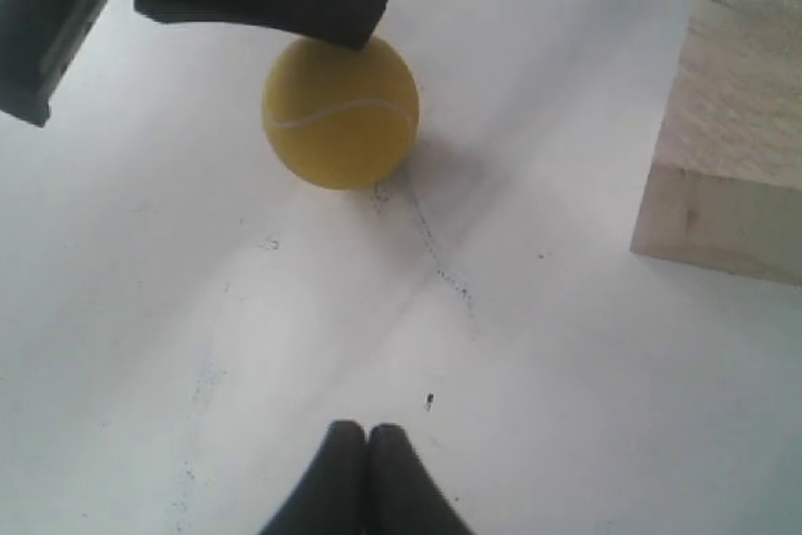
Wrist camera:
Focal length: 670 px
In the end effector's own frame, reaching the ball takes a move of 0.3 in to the left, 2.1 in up and 5.2 in forward.
